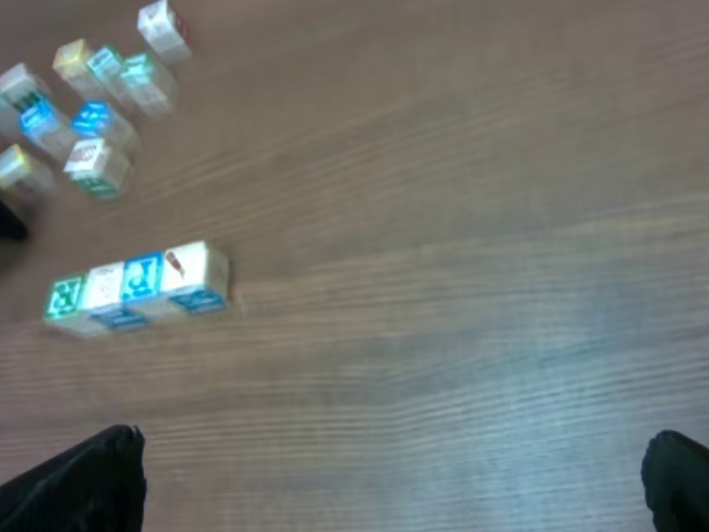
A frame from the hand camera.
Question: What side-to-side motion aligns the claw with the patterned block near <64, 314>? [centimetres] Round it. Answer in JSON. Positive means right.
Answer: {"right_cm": -23}

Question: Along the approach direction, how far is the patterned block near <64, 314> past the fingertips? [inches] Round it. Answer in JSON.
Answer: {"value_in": 8}

